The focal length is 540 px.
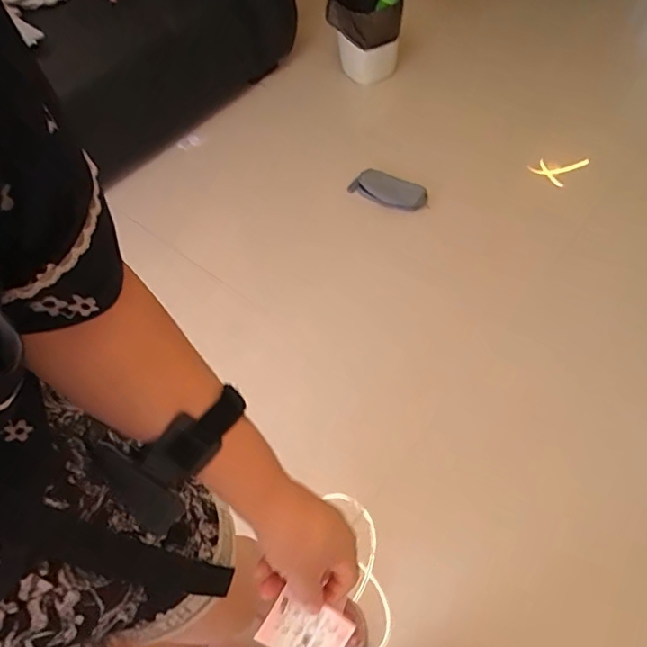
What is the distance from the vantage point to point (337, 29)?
2.107m

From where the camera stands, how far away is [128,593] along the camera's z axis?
0.461 m

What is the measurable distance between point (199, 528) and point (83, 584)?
0.591ft

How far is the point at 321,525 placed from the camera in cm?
41.0

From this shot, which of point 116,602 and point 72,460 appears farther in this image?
point 116,602

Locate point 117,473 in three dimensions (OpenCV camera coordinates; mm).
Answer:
(-140, 102, 375)

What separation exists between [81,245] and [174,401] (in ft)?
0.381

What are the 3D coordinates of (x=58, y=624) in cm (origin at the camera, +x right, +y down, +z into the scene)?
(-18.3, 20.8, 38.5)

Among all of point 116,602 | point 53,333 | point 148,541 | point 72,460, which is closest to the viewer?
point 53,333

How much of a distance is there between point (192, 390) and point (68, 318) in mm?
87

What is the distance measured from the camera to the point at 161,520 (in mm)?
380

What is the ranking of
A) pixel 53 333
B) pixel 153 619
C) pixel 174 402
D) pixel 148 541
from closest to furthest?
pixel 53 333, pixel 174 402, pixel 148 541, pixel 153 619

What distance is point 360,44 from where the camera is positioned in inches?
83.43

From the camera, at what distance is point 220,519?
0.638 meters

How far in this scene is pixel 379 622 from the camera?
6.398 ft

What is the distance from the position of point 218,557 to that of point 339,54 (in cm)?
213.3

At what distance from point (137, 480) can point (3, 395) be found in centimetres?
13.4

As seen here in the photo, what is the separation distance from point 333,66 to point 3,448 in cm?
225.8

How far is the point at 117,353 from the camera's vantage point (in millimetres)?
335

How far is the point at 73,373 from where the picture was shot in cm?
33.2

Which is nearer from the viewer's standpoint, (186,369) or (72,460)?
(186,369)

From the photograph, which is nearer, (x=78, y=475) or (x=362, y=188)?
(x=78, y=475)

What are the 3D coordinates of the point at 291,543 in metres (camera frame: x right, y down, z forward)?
(-0.023, 0.161, 0.400)
